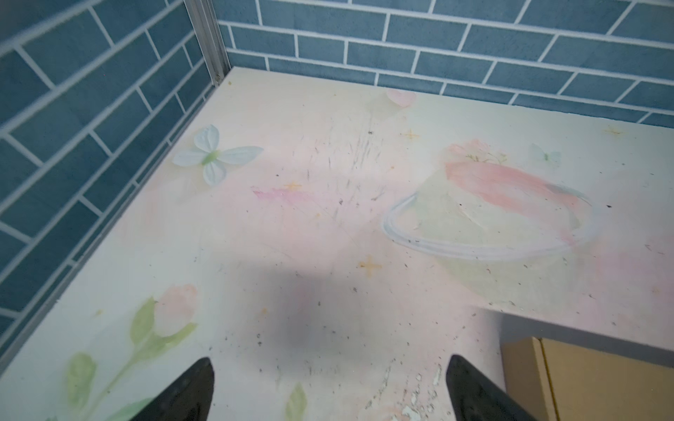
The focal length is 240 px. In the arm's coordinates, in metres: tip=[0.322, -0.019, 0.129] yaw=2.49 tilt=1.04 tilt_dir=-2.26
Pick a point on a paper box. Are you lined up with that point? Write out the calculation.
Paper box: pixel (590, 379)
Where the gripper would land if it went straight down: (317, 382)
Error right in the picture ≈ 0.196 m
Error up in the picture ≈ -0.001 m
Picture right, in the arm's axes = (cos(yaw), sin(yaw)) = (cos(2.49), sin(2.49)) = (-0.795, 0.606)
Picture up, in the arm's axes = (-sin(yaw), cos(yaw)) = (-0.606, -0.795)
Move = error right × picture right + error up × picture up = 0.196 × (-0.795, 0.606) + (-0.001) × (-0.606, -0.795) = (-0.155, 0.120) m
New position = tip + move = (0.322, -0.019) + (-0.155, 0.120) = (0.167, 0.101) m
Length of the move = √((-0.155)² + 0.120²) = 0.196 m
Lined up (within 0.02 m)? 0.196 ≥ 0.02, so no
